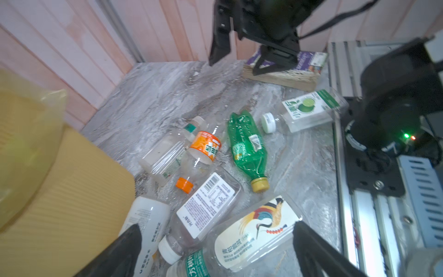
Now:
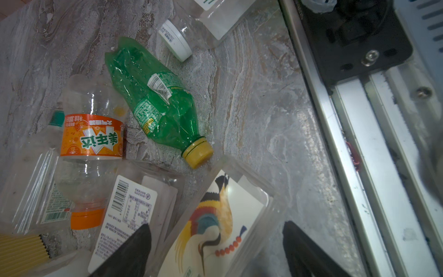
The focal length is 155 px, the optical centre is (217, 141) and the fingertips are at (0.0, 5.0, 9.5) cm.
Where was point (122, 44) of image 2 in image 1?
[243, 112]
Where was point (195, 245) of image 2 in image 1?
[255, 224]
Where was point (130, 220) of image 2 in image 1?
[212, 198]
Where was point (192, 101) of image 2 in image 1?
[266, 156]
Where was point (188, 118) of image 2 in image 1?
[262, 163]
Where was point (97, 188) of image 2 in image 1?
[197, 173]
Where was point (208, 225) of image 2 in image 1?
[265, 217]
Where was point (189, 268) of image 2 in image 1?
[248, 233]
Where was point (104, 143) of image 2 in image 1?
[213, 152]
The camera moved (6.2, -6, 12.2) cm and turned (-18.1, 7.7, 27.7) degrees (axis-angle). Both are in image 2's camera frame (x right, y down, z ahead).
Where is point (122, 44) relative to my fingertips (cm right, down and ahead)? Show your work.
In image 1: (243, 112)
Lens distortion: small
With the camera's turn undone = (243, 112) rotated by (18.1, -7.7, -27.7) degrees = (193, 53)
Shift in x = 193 - 122 = 71 px
Pixels from centre = 193 - 217 = -24 px
Depth = (focal length * move right - pixels from centre * move ahead) / shift = (155 * 6.2 - (-24) * 12.2) / 71 = (961 - (-292.8)) / 71 = 1253.8 / 71 = 17.7 cm
Right of the camera: about -10.9 cm
Down from the camera: about -10.4 cm
Offset = (right, down, depth) - fingertips = (-10.9, -10.4, 17.7) - (0.0, 5.0, 9.5) = (-10.9, -15.4, 8.2) cm
Between the fingers? no
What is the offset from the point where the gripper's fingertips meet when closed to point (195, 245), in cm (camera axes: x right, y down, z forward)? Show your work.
In image 1: (255, 224)
Lens distortion: small
With the camera's turn undone = (255, 224) rotated by (18.1, -7.7, -27.7) degrees = (251, 150)
Shift in y = 150 - 245 = -95 px
Pixels from centre = 150 - 141 = 9 px
Depth = (focal length * move down - pixels from centre * move ahead) / shift = (155 * (-6) - 9 * 12.2) / (-95) = (-930 - 109.8) / (-95) = -1039.8 / (-95) = 10.9 cm
Right of the camera: about -1.5 cm
Down from the camera: about 6.8 cm
Offset = (right, down, depth) - fingertips = (-1.5, 6.8, 10.9) - (0.0, 5.0, 9.5) = (-1.5, 1.8, 1.4) cm
Between the fingers? no
